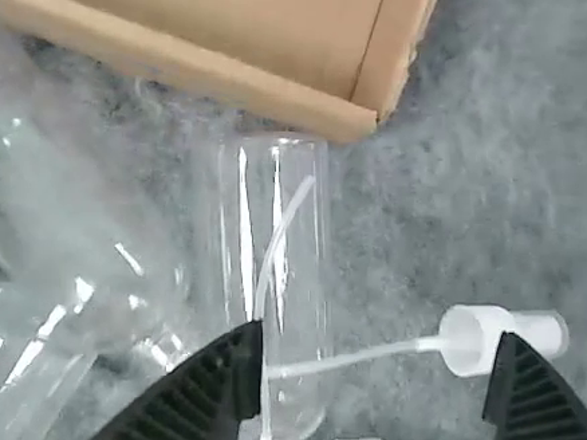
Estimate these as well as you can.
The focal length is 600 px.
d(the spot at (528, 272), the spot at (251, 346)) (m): 0.140
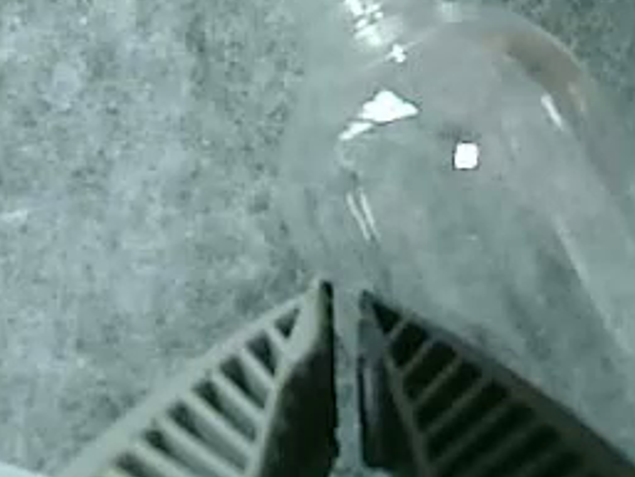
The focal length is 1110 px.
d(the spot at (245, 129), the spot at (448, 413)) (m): 0.064
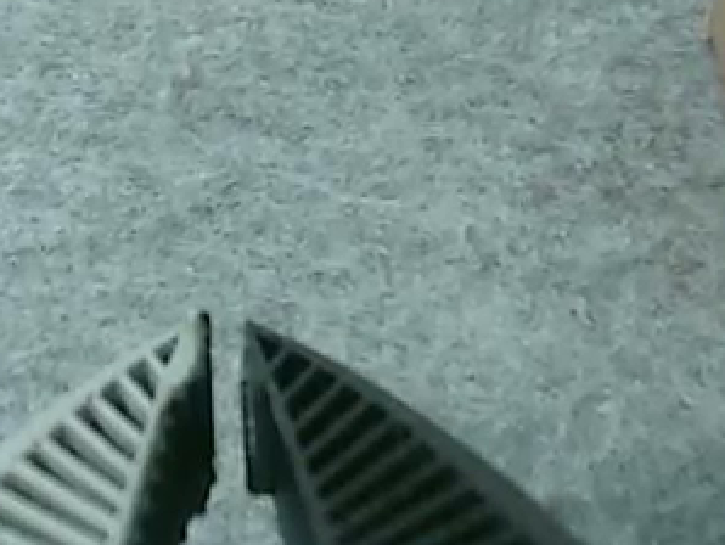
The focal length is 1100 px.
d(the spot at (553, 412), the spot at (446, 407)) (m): 0.021
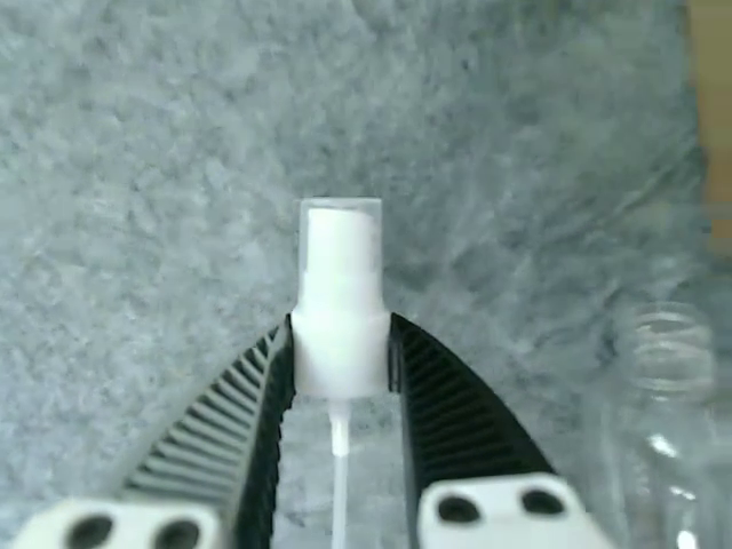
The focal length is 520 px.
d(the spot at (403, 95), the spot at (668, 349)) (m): 0.094
